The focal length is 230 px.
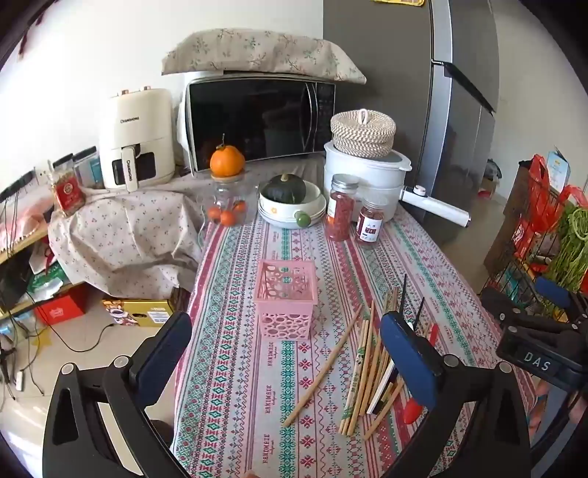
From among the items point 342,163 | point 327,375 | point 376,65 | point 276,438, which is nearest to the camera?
point 276,438

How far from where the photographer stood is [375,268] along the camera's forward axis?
45.6cm

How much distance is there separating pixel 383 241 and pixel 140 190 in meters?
0.67

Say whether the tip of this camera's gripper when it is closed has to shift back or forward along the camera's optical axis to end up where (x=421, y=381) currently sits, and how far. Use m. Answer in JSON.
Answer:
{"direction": "back", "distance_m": 0.067}

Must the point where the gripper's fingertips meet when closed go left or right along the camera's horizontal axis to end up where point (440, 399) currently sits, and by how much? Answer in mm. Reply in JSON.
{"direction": "right", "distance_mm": 50}

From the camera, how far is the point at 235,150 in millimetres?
477

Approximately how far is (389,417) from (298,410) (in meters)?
0.12

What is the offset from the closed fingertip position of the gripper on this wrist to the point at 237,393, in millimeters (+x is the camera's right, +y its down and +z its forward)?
(-67, 159, 121)

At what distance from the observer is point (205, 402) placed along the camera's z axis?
234 mm

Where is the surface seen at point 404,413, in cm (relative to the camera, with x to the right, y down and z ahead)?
(15.9, 22.3, 21.3)

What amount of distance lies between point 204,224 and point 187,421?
493 millimetres

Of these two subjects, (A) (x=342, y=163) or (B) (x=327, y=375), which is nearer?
(B) (x=327, y=375)

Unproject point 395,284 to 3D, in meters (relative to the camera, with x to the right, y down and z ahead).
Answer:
(0.220, 0.074, 0.417)

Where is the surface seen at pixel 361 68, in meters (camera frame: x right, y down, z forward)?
(0.285, -0.694, 0.632)

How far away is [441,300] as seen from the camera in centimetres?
37.3

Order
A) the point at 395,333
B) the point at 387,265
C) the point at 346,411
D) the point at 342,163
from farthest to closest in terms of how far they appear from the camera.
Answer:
the point at 342,163 → the point at 387,265 → the point at 346,411 → the point at 395,333

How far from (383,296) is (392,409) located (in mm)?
217

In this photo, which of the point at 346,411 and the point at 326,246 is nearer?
the point at 346,411

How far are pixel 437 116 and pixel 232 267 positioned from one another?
0.72 metres

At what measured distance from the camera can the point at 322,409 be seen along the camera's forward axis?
0.23 meters

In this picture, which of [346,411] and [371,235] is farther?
[371,235]

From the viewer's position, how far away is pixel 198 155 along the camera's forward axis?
0.52 metres

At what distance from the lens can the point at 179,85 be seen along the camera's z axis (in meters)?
0.51

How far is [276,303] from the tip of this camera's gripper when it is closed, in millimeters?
140

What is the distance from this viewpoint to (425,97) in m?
0.49

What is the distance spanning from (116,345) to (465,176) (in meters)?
1.55

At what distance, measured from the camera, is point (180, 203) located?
0.57 meters
